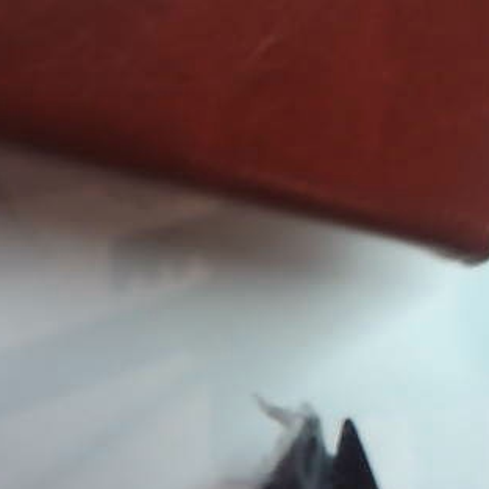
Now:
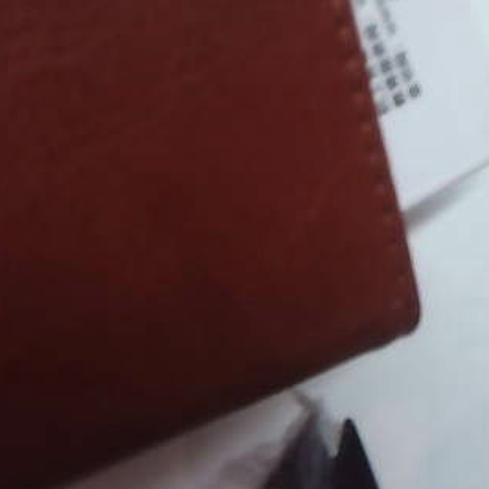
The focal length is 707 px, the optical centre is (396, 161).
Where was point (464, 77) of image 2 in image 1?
out of view
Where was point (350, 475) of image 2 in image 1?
on the gripper
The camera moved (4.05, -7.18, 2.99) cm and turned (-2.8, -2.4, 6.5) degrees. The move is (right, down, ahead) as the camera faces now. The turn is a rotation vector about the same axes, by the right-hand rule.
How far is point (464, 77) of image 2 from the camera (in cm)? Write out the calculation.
In image 1: out of view, so can't triangulate
Depth ≈ 12.0 cm
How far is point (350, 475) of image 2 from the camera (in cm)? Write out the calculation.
In image 1: it moves with the camera, so can't triangulate
Depth ≈ 8.3 cm
